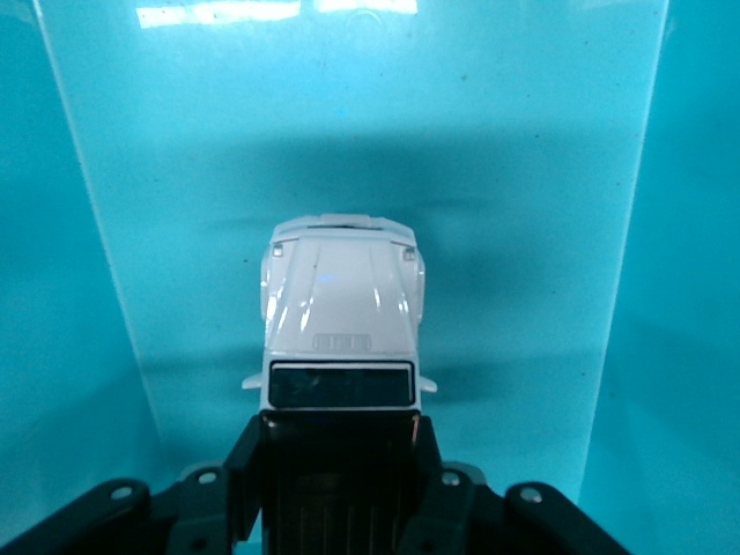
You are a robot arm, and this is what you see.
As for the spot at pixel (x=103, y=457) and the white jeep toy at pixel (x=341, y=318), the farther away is the spot at pixel (x=103, y=457).
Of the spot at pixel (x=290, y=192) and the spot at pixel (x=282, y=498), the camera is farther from the spot at pixel (x=290, y=192).
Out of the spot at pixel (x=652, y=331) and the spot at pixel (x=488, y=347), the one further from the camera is the spot at pixel (x=488, y=347).
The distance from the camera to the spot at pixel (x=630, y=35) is 16 cm.
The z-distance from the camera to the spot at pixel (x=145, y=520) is 11 cm.
